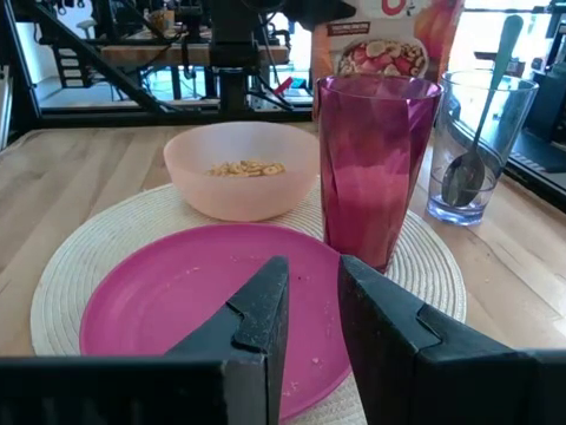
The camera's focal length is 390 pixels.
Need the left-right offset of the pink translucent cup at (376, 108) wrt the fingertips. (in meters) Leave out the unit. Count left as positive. -0.049
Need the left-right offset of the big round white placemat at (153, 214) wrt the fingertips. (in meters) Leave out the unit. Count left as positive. +0.161
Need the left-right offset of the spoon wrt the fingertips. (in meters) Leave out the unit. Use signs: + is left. -0.172
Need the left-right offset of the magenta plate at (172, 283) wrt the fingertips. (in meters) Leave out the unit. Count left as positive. +0.106
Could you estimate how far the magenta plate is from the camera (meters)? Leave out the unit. 0.318
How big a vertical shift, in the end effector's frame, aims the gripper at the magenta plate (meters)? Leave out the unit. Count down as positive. +0.111
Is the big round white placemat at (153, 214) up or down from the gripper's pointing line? down
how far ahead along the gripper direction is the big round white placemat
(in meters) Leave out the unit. 0.307
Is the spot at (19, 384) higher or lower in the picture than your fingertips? lower
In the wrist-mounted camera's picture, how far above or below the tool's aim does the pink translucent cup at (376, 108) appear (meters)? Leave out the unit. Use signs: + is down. -0.031
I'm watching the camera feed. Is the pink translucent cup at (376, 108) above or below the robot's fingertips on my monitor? above
